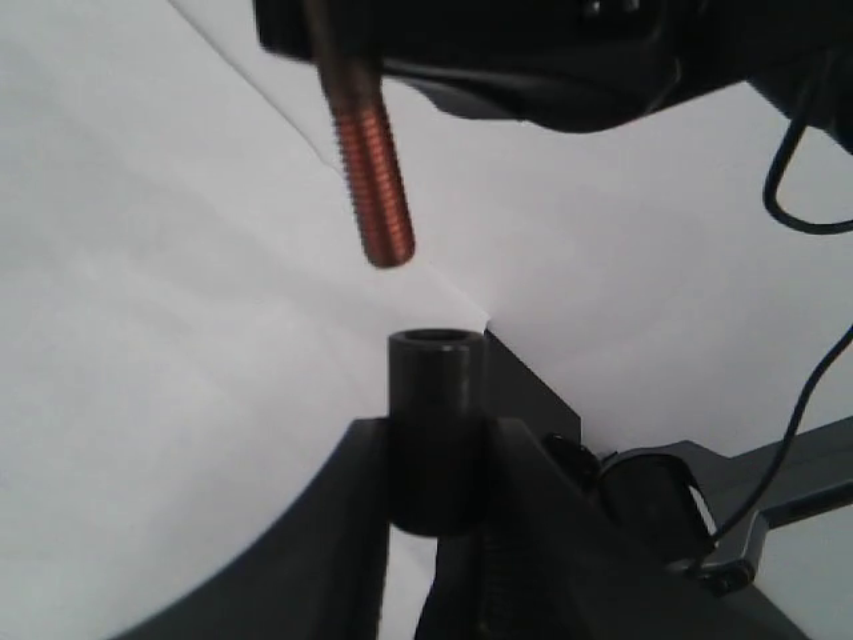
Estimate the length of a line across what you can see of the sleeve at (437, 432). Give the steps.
True span ≈ 1.6 cm
Edge pixels: (389, 432), (484, 432)
Apparent span = 484 - 389 = 95 px
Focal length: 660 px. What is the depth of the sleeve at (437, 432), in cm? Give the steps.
Distance from the camera = focal length · true span / apparent span = 660 · 1.6 / 95 = 11.1 cm
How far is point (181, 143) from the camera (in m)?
0.555
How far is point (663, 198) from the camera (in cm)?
62.2
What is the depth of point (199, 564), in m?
0.340
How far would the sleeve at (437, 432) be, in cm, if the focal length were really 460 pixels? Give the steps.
Distance from the camera = focal length · true span / apparent span = 460 · 1.6 / 95 = 7.7 cm
